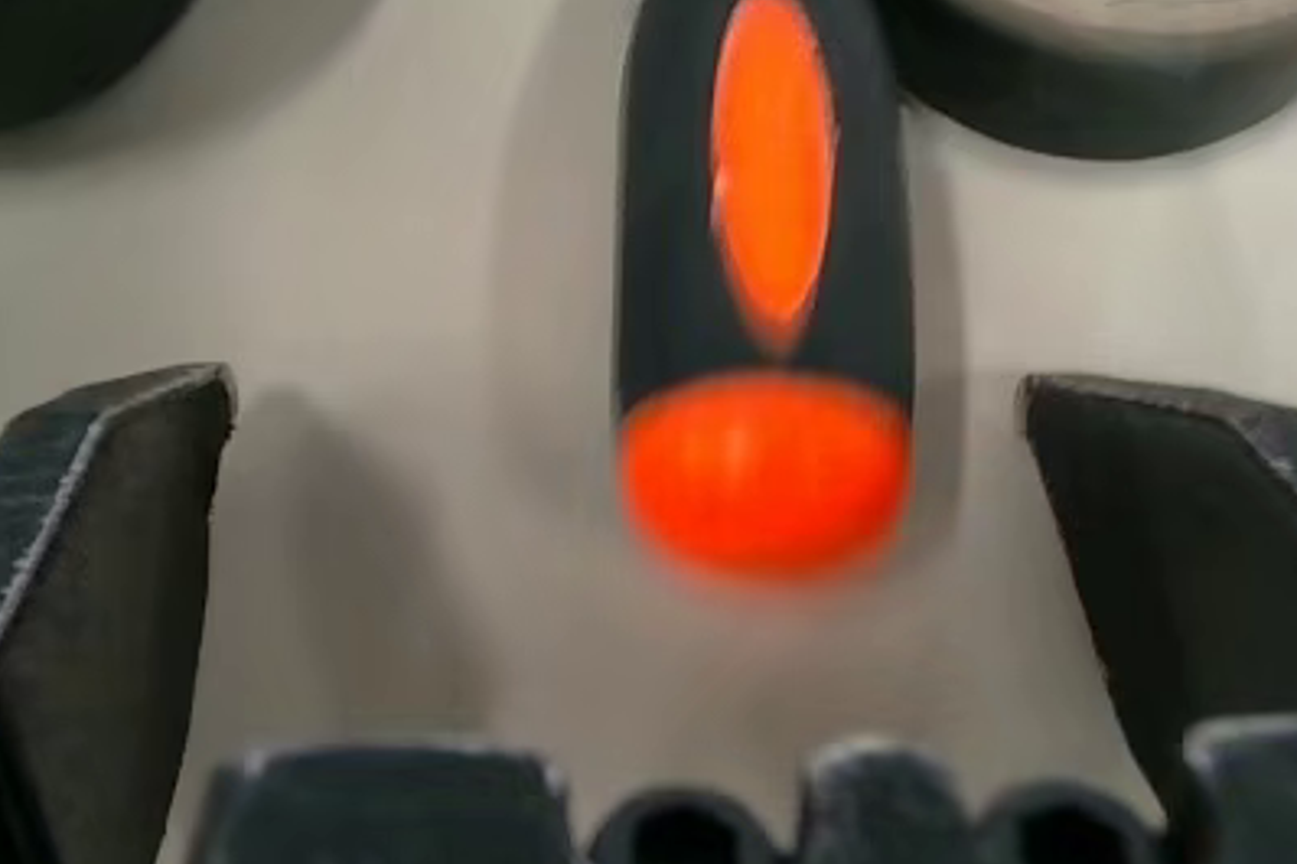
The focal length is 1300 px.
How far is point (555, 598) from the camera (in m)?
0.105
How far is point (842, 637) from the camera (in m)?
0.102
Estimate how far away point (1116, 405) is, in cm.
8.8
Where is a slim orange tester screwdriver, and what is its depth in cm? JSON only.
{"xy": [764, 278], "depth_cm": 9.6}
